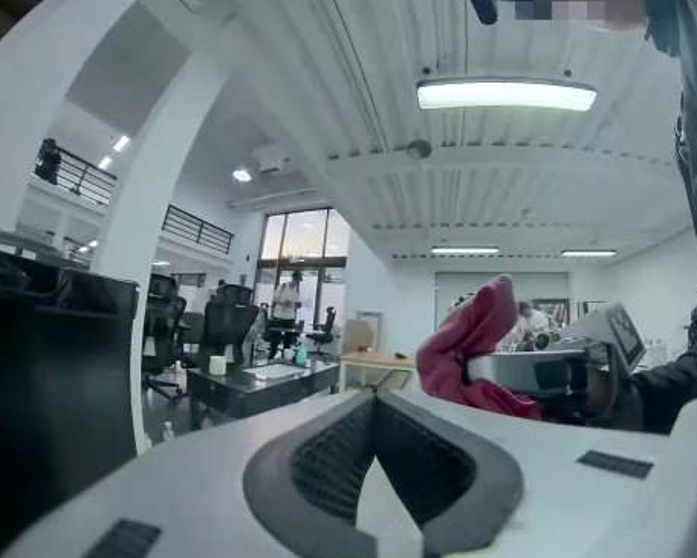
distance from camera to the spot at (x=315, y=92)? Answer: 1.59m.
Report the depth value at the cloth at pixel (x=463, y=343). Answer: 0.16m.
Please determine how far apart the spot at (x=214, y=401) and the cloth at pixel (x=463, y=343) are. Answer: 1.32m.
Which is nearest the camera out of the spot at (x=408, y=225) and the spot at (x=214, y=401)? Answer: The spot at (x=214, y=401).
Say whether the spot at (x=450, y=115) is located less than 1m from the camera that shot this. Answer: No.
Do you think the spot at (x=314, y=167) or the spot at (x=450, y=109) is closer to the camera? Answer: The spot at (x=450, y=109).
